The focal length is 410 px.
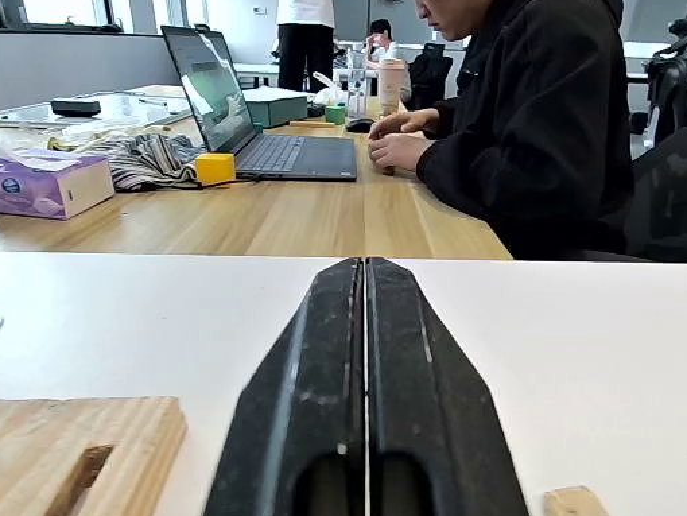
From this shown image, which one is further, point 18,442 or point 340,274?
point 18,442

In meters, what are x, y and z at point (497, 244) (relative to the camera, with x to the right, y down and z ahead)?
(0.197, -0.017, 0.516)

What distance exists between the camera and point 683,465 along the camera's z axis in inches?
8.96

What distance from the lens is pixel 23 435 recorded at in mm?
214

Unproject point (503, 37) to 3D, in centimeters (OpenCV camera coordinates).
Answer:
(23.5, -32.5, 59.5)

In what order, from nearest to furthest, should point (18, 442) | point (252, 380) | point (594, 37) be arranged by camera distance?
point (252, 380) < point (18, 442) < point (594, 37)

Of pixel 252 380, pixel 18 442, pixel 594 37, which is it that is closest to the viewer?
pixel 252 380

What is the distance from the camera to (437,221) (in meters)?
0.585

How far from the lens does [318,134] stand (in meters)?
1.121

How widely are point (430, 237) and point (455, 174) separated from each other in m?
0.144

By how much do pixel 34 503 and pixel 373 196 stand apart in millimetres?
567

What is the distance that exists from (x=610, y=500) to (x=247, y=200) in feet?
1.837

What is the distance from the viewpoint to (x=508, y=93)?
22.86 inches

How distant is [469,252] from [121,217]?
1.507ft

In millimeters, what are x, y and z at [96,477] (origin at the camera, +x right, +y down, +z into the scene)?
(-118, 105, 200)

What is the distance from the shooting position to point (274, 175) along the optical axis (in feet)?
2.387

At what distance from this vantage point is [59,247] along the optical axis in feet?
1.567

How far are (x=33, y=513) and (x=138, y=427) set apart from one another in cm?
5.1

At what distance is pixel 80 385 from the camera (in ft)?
0.943

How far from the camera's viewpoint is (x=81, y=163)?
1.845 feet

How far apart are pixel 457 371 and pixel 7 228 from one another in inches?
24.87

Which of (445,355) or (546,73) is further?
(546,73)
